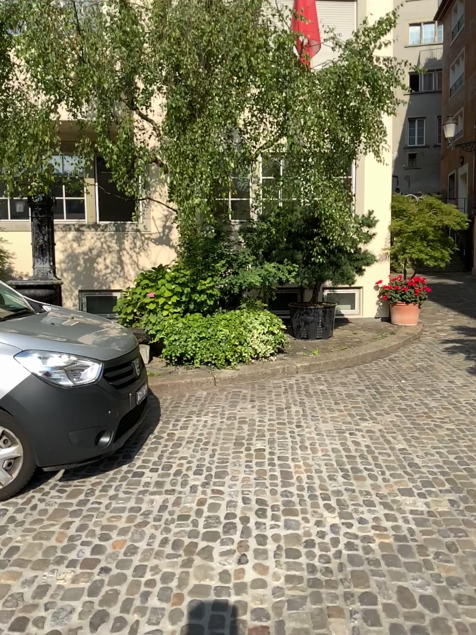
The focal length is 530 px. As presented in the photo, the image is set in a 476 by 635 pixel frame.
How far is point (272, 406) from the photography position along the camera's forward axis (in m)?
4.98

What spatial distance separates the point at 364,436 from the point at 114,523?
2.07 metres

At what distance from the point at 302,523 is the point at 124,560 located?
962 mm

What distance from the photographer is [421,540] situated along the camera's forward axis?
2.72 metres

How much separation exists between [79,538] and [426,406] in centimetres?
329

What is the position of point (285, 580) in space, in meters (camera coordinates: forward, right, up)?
(2.40, 0.21, -1.20)

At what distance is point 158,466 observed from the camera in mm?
3689

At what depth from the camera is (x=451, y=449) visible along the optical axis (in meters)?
3.86

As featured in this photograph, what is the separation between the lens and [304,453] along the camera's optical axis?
3.83 m

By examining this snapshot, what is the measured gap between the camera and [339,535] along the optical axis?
2752 mm

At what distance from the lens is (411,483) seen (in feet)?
10.9

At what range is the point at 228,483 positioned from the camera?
133 inches

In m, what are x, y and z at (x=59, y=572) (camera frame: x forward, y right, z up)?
(2.47, -0.84, -1.20)

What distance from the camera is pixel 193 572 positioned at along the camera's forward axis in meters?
2.46

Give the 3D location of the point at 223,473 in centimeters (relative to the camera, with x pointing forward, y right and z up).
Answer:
(354, -11, -106)
